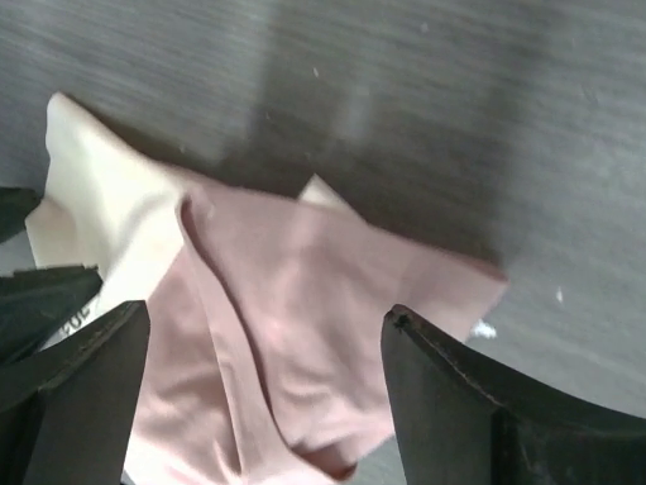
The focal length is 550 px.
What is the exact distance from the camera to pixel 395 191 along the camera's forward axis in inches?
6.73

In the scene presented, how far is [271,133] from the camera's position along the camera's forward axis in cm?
17.4

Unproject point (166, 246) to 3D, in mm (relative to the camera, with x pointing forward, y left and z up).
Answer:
(184, 54, -1)

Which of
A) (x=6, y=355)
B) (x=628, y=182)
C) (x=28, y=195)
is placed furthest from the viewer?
(x=28, y=195)

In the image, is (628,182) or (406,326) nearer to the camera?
(406,326)

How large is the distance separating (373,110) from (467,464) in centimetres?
10.4

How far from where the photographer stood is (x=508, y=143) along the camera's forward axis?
0.509 feet

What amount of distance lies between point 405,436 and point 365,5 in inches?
4.35

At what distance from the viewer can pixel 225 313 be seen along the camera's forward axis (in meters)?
0.173

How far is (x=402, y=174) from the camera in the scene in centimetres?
16.8

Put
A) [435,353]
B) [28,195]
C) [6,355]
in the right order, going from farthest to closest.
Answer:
[28,195] → [6,355] → [435,353]

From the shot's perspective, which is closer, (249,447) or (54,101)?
(249,447)

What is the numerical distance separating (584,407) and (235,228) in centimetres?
10.8

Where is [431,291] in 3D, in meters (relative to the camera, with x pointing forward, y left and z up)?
(0.157, -0.030, -0.014)

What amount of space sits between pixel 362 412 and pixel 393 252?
51 mm

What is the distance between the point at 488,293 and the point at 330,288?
0.045 meters

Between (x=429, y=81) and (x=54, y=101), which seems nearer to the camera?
(x=429, y=81)

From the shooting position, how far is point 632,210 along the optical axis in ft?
0.505

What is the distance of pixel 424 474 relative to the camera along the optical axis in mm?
111

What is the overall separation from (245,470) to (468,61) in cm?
13.6

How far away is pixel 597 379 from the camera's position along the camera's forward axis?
179 mm

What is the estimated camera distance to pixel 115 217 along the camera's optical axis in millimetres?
195

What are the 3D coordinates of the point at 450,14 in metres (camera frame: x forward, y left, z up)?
(0.145, -0.033, 0.059)
